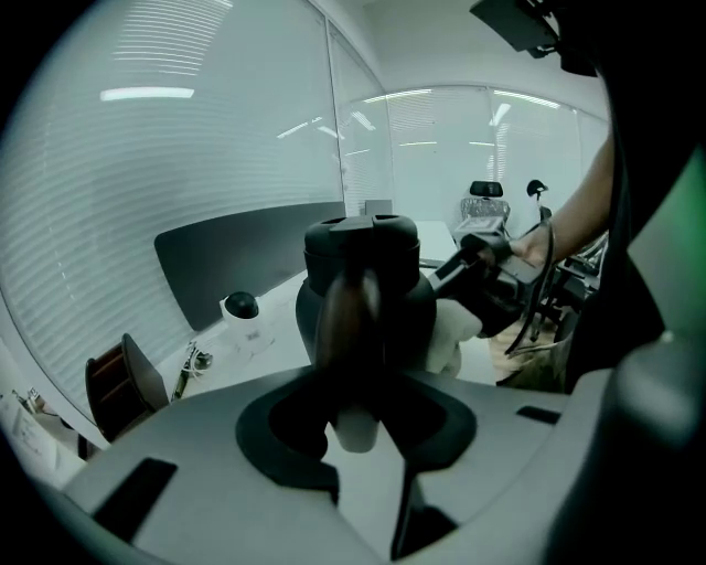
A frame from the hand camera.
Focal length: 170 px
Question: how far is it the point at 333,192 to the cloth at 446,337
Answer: Looks like 856 millimetres.

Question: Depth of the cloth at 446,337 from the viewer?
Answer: The depth is 143 millimetres.

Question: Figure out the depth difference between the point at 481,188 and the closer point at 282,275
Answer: The point at 481,188 is farther by 967 millimetres.

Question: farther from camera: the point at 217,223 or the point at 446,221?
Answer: Looks like the point at 446,221.

